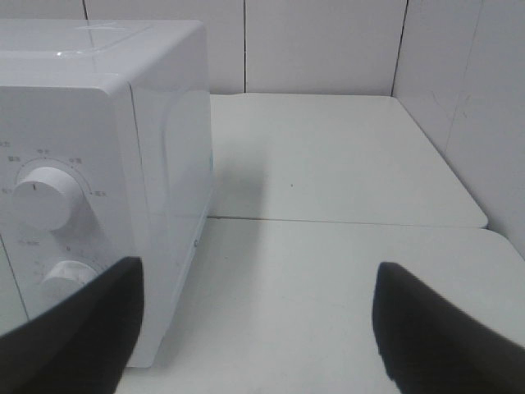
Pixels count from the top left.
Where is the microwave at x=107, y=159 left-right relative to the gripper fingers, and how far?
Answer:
The side-to-side move that centers the gripper on the microwave at x=107, y=159 is 9.3 centimeters to the left.
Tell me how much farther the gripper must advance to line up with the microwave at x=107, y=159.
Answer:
The approach depth from the fingertips to the microwave at x=107, y=159 is about 14.3 centimeters.
